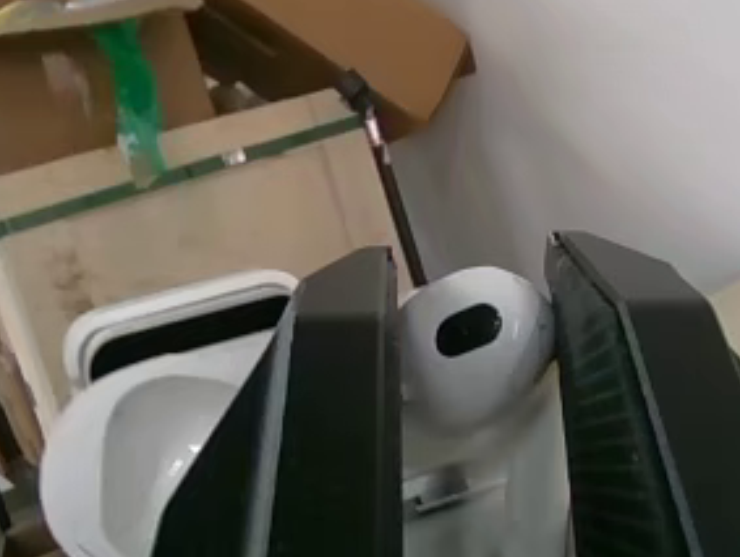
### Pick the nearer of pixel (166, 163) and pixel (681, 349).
Between pixel (166, 163) and pixel (681, 349), the one more in the foreground is pixel (681, 349).

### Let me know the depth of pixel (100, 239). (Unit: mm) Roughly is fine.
Pixel (100, 239) appears at a camera distance of 1065 millimeters.

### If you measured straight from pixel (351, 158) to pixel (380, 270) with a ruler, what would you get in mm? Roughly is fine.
Between pixel (351, 158) and pixel (380, 270), the distance is 1119 millimeters.

